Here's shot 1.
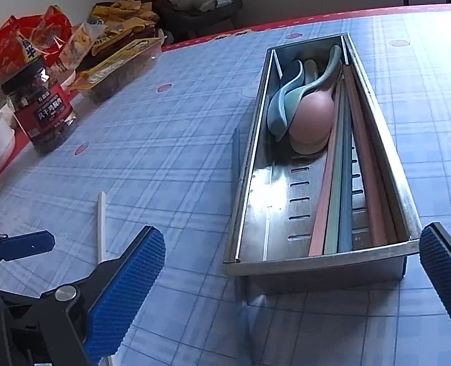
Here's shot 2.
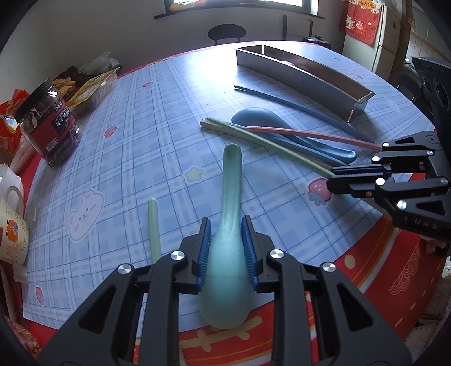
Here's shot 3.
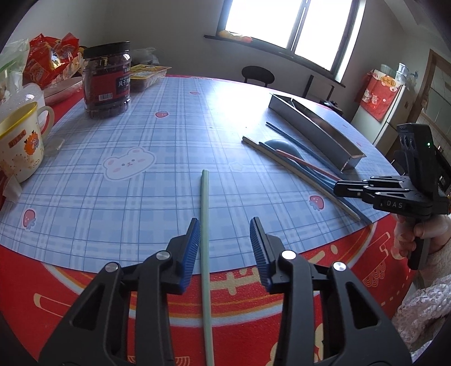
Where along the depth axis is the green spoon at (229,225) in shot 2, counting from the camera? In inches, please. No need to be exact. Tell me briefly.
5in or so.
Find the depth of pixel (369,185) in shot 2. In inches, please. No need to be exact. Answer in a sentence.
It's about 4in away.
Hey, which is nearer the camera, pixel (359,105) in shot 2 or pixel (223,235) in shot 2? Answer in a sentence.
The nearer one is pixel (223,235) in shot 2.
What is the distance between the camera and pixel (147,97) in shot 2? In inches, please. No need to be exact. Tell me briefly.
Roughly 11in.
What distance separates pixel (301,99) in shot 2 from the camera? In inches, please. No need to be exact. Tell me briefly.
Close to 9in.
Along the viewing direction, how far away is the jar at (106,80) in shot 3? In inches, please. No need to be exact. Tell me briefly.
8in or so.
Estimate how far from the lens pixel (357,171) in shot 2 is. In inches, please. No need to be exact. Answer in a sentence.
The depth is 5in.
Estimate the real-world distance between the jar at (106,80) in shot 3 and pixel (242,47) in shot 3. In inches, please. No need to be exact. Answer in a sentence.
It comes to 49in.
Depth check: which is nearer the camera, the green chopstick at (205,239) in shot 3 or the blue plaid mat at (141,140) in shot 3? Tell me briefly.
Closer: the green chopstick
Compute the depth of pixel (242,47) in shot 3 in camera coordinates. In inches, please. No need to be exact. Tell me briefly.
About 41in from the camera.
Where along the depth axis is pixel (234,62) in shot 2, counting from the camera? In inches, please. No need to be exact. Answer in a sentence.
It's 13in away.
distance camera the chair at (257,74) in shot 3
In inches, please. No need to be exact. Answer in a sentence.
It's roughly 42in from the lens.
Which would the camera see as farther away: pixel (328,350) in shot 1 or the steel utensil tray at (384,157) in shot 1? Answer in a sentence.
The farther one is the steel utensil tray at (384,157) in shot 1.
